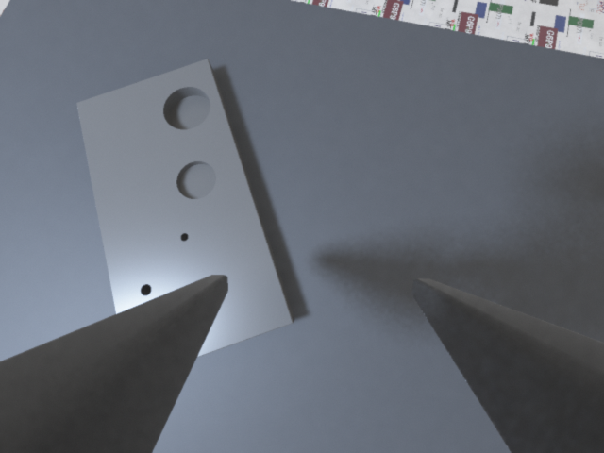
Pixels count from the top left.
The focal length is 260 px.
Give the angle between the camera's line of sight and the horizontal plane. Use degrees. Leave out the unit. 78
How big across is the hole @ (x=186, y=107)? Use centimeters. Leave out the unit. 3
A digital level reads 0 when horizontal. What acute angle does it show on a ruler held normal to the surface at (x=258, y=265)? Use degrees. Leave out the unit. 90
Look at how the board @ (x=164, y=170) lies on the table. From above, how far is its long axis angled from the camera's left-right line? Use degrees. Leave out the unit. 71
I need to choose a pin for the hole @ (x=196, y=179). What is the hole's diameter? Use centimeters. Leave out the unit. 3
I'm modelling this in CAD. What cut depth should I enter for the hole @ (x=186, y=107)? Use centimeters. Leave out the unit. 1
